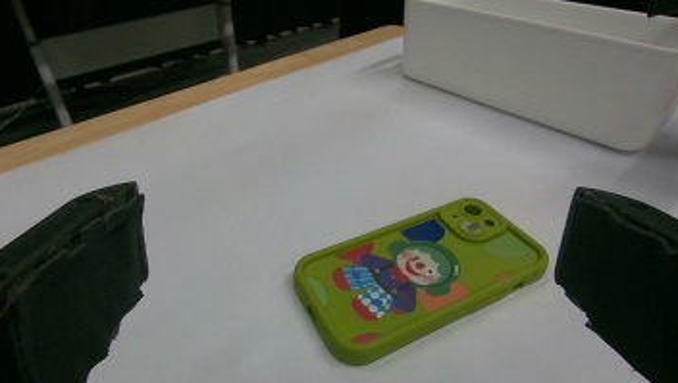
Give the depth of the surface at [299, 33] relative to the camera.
268.7cm

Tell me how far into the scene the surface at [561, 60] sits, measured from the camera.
38.0cm

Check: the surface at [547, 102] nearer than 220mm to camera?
no

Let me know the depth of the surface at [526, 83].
41.2cm

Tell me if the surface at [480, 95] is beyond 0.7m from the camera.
no

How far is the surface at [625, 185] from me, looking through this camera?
34.8cm

